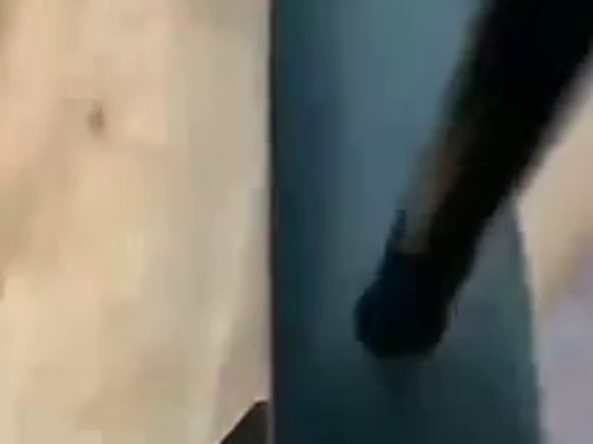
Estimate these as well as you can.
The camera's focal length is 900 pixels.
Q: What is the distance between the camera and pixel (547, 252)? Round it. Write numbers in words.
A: Twenty-two centimetres
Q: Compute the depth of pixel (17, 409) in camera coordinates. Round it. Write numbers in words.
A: Twenty-one centimetres
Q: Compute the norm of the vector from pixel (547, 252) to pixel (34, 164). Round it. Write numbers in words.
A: Thirteen centimetres
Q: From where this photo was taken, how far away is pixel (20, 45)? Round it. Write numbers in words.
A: Twenty-four centimetres
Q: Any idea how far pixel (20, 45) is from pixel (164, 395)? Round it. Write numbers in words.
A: Ten centimetres
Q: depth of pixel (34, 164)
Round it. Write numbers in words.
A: Twenty-three centimetres
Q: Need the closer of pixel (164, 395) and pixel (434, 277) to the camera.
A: Pixel (434, 277)
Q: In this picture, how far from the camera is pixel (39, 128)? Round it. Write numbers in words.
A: Twenty-three centimetres
